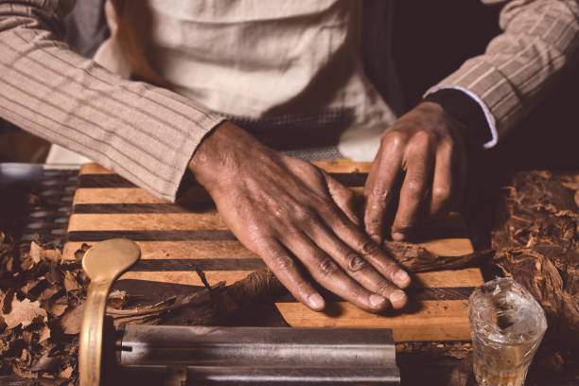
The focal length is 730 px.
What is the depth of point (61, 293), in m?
0.544
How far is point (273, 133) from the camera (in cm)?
77.9
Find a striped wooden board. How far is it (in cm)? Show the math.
Location: (232, 260)
Edge pixels: (73, 209), (467, 300)
Span in pixels = √((467 - 73)² + (300 - 209)²) = 404 px
True span ≈ 32.7 cm
Depth = focal length · true span / span in pixels = 730 · 32.7 / 404 = 59.1 cm
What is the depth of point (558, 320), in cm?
54.2
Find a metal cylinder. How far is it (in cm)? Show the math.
Location: (260, 356)
Edge pixels: (122, 352), (394, 358)
Span in pixels = √((394 - 122)² + (358 - 352)²) = 272 px
True span ≈ 17.6 cm
Depth = focal length · true span / span in pixels = 730 · 17.6 / 272 = 47.2 cm
